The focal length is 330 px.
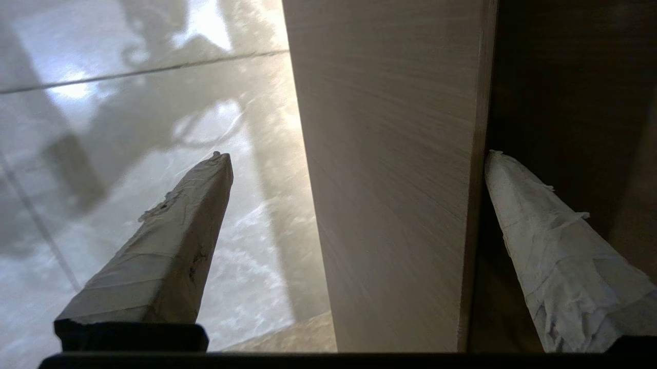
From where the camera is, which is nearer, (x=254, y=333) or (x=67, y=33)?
(x=67, y=33)

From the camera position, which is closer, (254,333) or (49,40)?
(49,40)

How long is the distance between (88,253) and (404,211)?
2.119ft

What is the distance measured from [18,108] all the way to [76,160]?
0.320ft

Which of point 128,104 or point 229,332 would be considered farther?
point 229,332

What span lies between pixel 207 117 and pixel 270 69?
12.7 cm

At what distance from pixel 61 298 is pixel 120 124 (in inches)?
14.84

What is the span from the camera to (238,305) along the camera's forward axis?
695 mm

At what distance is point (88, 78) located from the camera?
0.47 meters

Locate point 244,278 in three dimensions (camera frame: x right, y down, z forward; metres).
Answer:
(-0.174, 0.188, 0.670)

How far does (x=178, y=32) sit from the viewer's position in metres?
0.47

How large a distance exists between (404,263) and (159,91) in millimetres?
475

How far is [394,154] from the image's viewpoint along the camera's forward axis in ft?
0.52

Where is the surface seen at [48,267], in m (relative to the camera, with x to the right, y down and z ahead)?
(-0.506, 0.148, 0.589)

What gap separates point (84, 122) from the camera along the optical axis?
496 mm

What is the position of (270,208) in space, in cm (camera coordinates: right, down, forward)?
(-11.1, 4.2, 61.7)

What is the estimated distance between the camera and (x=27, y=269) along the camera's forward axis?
584 mm

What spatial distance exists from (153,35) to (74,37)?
10.2 centimetres

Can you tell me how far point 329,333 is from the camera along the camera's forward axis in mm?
714

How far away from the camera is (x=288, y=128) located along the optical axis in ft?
1.84

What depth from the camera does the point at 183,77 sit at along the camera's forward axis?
496mm
